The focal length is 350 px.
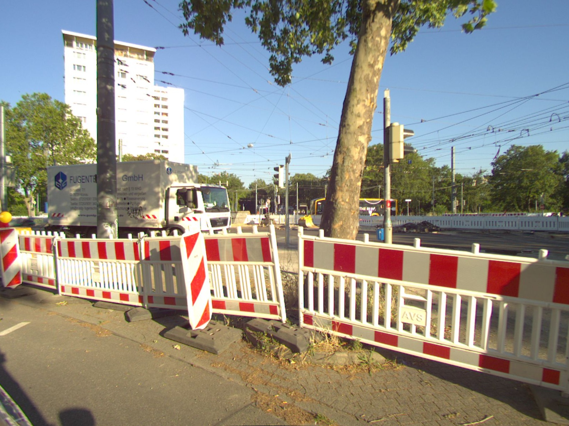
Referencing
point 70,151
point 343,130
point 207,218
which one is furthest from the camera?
point 70,151

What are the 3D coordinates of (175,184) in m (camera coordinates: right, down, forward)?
(-4.38, -1.13, 14.08)

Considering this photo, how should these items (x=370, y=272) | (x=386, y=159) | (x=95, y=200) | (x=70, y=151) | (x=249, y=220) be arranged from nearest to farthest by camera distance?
(x=370, y=272)
(x=95, y=200)
(x=249, y=220)
(x=70, y=151)
(x=386, y=159)

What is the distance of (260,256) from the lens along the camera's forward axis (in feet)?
37.3

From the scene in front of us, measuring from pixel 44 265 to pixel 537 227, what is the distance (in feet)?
92.1

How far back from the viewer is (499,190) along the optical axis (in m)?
68.5

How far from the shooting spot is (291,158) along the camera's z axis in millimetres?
13305

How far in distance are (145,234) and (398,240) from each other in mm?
12643

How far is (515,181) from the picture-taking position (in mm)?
63755

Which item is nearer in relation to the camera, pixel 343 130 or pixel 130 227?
pixel 343 130

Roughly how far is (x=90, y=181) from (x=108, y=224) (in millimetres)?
3386

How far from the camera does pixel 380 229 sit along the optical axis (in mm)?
28430

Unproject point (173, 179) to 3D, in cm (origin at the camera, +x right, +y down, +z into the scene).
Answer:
(-443, -128, 1393)

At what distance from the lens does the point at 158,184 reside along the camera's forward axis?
43.1 ft

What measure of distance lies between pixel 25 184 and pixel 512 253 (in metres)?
53.5

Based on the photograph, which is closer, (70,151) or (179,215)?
(179,215)

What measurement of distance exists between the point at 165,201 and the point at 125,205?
1.79 m

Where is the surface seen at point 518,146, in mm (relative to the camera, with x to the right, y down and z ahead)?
(43340, -11959, 67336)

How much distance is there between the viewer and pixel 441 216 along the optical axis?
63.1m

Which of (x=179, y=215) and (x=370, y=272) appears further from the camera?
(x=179, y=215)

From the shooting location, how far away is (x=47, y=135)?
4932 cm

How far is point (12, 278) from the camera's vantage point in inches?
248

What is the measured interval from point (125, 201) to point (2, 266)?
304 inches
